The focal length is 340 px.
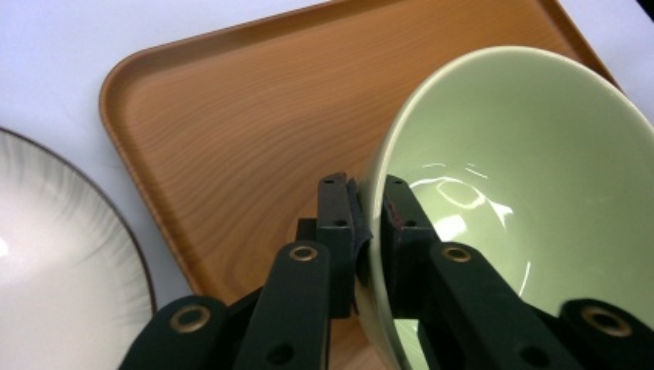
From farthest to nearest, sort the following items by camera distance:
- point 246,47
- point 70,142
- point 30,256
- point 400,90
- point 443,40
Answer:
1. point 443,40
2. point 400,90
3. point 246,47
4. point 70,142
5. point 30,256

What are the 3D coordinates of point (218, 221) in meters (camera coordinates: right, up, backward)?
(-0.055, -0.018, -0.167)

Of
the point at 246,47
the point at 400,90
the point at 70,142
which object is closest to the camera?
the point at 70,142

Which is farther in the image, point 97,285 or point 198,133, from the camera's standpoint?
point 198,133

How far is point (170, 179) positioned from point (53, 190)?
0.150 feet

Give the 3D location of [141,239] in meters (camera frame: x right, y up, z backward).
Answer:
(-0.086, -0.025, -0.155)

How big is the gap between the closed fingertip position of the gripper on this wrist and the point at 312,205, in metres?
0.07

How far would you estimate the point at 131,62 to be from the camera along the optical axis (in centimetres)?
16.5

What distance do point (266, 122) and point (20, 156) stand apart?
0.352ft

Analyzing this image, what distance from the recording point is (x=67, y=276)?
136 millimetres

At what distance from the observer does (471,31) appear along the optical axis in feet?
0.90

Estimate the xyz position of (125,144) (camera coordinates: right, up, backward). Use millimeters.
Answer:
(-98, 20, -161)

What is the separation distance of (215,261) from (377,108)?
0.447 feet

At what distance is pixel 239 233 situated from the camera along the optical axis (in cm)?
16.9

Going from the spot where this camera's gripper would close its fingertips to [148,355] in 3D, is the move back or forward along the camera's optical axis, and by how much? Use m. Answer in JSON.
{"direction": "back", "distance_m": 0.064}

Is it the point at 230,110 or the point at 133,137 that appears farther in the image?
the point at 230,110

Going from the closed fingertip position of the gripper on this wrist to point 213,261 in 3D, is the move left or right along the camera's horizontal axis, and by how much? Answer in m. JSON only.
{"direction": "left", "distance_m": 0.064}

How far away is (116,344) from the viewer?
134mm

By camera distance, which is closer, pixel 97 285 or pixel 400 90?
pixel 97 285

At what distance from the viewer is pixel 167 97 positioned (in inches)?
6.96

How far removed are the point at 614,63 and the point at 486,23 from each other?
16.6cm

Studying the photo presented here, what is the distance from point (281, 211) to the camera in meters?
0.18

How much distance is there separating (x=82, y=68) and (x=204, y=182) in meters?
0.08

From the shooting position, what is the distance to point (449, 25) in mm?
268

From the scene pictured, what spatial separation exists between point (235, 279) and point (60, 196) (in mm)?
81

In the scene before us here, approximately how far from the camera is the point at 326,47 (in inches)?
8.71

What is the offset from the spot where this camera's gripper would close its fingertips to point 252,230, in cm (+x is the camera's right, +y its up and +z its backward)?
(-4.8, -1.6, -5.8)
